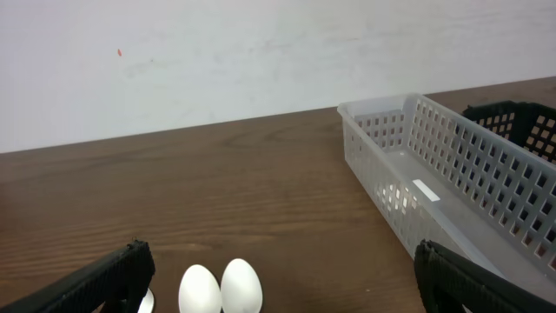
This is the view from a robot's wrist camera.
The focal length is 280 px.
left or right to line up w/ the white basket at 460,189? right
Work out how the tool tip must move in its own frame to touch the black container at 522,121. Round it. right: 33 cm; down: 5 cm; forward: 29 cm
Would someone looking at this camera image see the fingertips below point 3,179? yes
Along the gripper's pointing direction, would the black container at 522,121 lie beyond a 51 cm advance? no
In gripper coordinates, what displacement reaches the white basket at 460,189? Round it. right: 22 cm; down: 12 cm; forward: 22 cm
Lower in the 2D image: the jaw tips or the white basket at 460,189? the jaw tips
